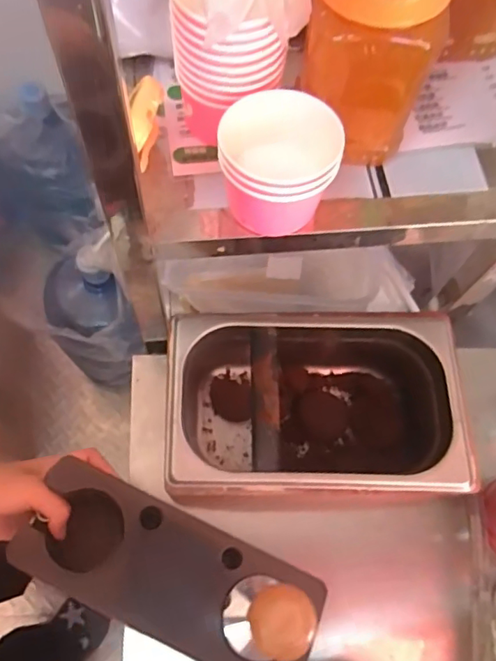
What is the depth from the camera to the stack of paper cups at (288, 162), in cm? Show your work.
Opposite edges: (280, 88), (280, 236)
True size parallel to the image plane ≈ 10.9 cm
Apparent size = 236 - 88 = 148 px
Focal length ≈ 530 px
Distance = focal length * true size / apparent size = 530 * 10.9 / 148 = 39.0 cm
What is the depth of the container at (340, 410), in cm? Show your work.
Opposite edges: (166, 410), (465, 410)
True size parallel to the image plane ≈ 29.3 cm
Apparent size = 465 - 166 = 299 px
Distance = focal length * true size / apparent size = 530 * 29.3 / 299 = 51.9 cm
